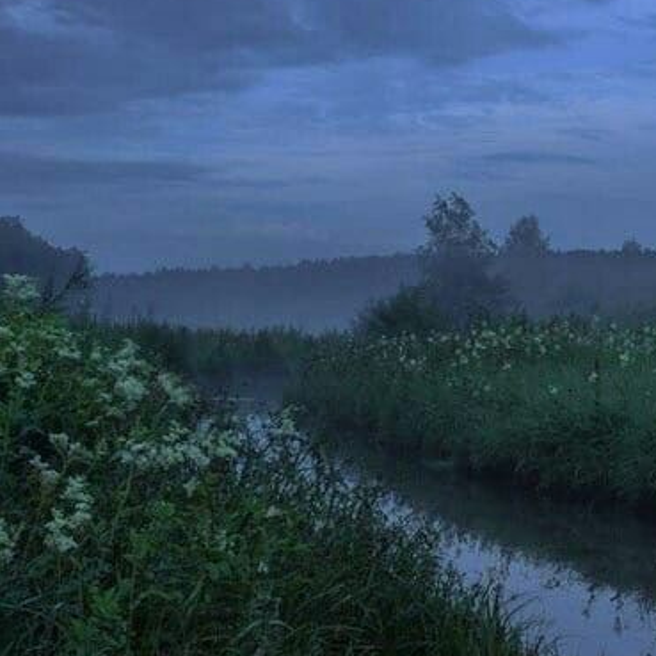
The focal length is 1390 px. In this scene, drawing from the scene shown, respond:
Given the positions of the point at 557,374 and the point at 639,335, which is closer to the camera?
the point at 557,374

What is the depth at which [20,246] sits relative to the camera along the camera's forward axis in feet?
187

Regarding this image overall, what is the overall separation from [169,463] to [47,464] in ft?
2.28

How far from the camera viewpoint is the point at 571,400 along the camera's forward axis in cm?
1651

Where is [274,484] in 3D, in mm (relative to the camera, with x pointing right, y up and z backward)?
(-331, -979, -8824)

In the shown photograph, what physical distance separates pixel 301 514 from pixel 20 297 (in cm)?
345

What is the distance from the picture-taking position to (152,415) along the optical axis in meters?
8.77

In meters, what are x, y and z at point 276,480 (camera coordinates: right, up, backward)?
(-0.32, -0.97, -8.93)

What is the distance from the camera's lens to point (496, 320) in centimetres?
2929

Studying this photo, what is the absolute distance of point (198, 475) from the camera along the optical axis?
24.7ft

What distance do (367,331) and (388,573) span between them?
79.0 feet

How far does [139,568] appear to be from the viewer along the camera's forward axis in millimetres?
6026

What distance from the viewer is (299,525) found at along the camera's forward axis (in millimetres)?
8060

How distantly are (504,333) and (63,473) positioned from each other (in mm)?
17740

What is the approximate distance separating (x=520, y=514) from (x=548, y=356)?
7453mm

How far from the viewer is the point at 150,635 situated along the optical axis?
5.89 m

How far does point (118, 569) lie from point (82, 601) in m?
0.35

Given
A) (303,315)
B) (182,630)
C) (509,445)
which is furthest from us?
(303,315)

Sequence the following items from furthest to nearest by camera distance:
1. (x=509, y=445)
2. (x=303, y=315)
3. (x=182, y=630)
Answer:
(x=303, y=315) > (x=509, y=445) > (x=182, y=630)

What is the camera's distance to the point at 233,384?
30.9 m

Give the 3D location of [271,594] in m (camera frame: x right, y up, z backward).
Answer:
(-0.26, -1.22, -6.45)

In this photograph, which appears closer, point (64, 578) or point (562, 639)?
point (64, 578)

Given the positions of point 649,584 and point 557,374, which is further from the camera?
point 557,374
